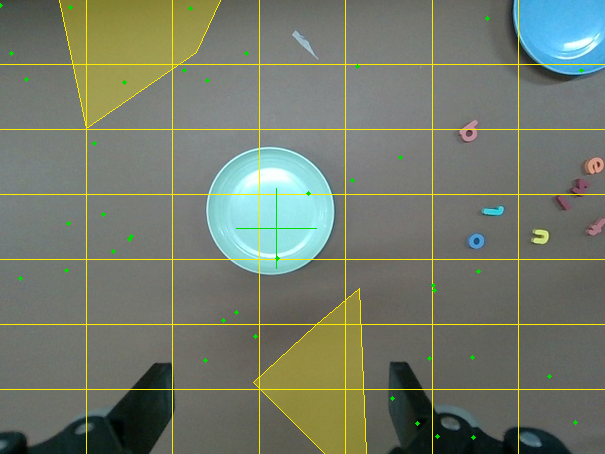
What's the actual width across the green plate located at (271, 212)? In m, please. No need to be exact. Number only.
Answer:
0.20
